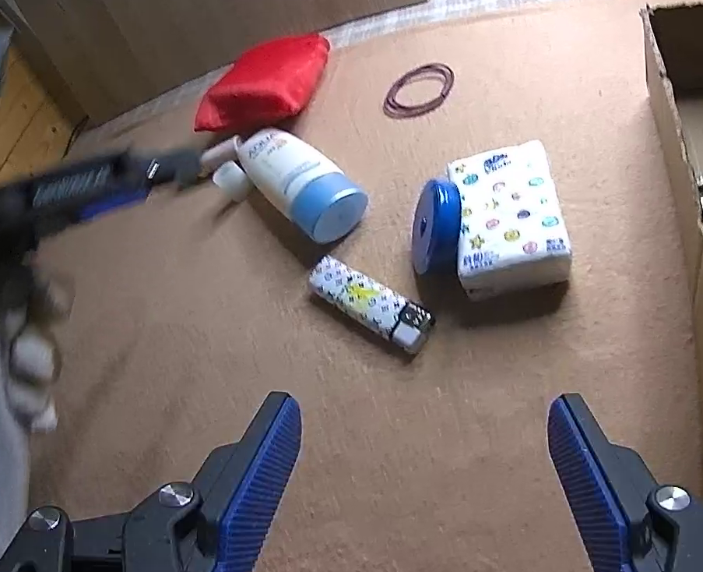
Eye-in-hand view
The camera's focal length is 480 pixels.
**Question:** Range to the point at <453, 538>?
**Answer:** 7.4 in

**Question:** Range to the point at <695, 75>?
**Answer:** 8.3 in

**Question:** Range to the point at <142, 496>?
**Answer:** 11.1 in

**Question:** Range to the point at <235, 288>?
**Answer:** 12.8 in

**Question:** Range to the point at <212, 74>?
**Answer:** 21.0 in

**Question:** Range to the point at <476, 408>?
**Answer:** 8.3 in

